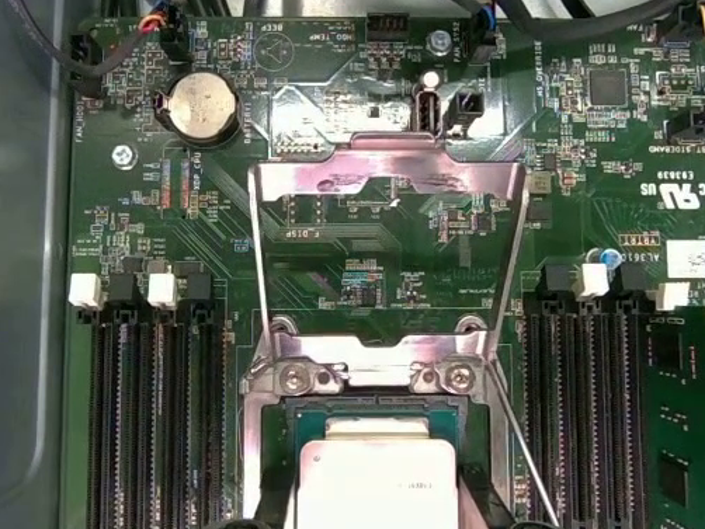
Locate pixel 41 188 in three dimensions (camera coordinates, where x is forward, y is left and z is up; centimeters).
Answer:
(15.3, 8.7, 2.1)

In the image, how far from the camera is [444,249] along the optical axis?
0.165 metres

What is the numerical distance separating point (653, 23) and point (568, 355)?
107mm

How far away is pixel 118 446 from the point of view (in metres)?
0.156

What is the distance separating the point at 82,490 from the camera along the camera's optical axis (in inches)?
6.11

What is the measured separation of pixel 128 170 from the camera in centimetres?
16.4

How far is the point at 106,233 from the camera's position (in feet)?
0.533

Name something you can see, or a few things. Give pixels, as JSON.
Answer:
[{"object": "cpu cover", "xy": [388, 169]}]

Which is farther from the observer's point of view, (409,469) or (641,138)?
(641,138)

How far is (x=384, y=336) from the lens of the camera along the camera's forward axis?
0.163 metres

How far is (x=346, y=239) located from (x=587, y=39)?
9.7cm

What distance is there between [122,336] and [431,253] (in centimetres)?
9.2

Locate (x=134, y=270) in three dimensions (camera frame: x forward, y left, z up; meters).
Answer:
(0.162, 0.064, -0.002)

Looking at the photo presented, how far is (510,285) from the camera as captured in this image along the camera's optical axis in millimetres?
165

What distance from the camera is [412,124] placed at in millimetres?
164

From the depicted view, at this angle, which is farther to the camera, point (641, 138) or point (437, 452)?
point (641, 138)

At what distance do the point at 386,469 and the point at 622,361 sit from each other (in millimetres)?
74
